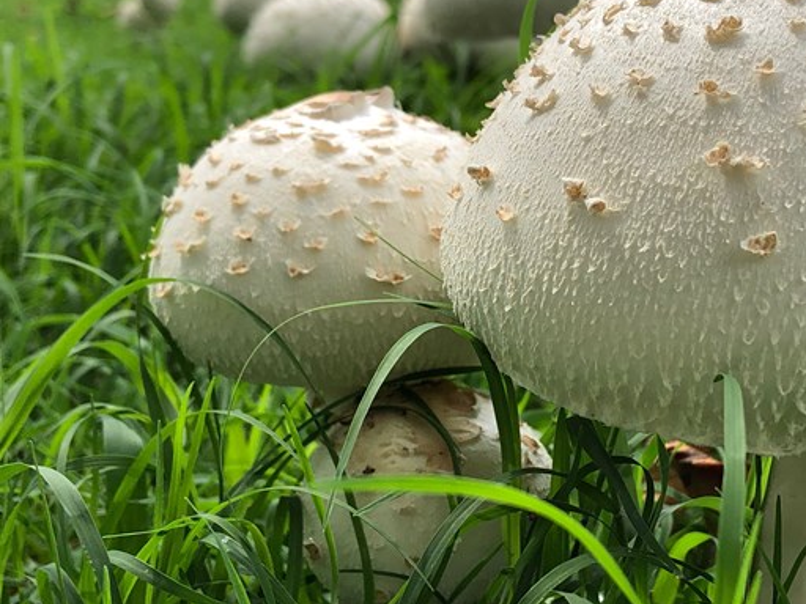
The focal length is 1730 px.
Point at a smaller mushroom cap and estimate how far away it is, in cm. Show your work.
Pixel: (310, 244)
Opposite edges: (181, 345), (458, 134)
Size in the image = sqrt((458 - 181)^2 + (345 - 134)^2) = 348 px
Physical size ≈ 10.5 cm
Depth = focal length * physical size / size in the image = 1730 * 10.5 / 348 = 52.2 cm
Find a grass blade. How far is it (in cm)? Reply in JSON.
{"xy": [517, 504], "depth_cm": 38.8}
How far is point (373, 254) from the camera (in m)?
0.51
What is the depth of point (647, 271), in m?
0.41
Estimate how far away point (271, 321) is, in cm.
51.4
